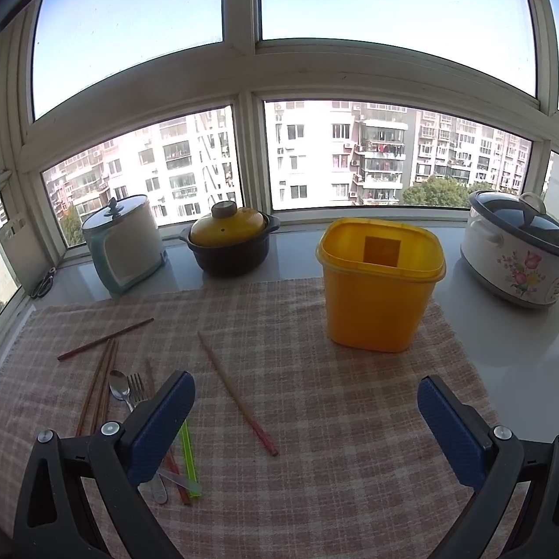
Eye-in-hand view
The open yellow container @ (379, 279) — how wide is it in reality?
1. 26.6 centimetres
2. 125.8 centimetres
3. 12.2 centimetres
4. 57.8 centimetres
3. 12.2 centimetres
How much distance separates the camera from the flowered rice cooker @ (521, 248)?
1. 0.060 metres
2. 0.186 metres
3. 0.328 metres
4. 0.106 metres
3. 0.328 metres
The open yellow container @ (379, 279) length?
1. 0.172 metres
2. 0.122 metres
1. 0.172 metres
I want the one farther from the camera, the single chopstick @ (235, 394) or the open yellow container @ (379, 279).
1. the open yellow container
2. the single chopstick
2. the single chopstick
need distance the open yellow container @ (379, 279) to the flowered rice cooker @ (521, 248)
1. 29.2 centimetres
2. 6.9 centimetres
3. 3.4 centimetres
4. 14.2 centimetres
1. 29.2 centimetres
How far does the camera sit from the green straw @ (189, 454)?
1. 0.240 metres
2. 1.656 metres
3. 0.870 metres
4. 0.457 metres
1. 0.240 metres
